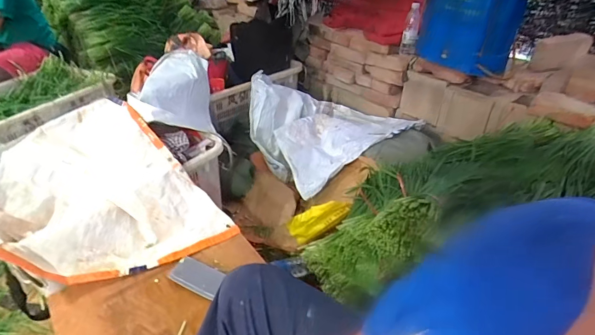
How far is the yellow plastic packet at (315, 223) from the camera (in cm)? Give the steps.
Opposite edges: (290, 235), (349, 203)
Physical span ≈ 22.4 cm
Span in pixels = √((349 − 290)² + (235 − 203)²) = 67 px
Focal length ≈ 370 px
Depth = focal length × physical span / span in pixels = 370 × 22.4 / 67 = 123.7 cm
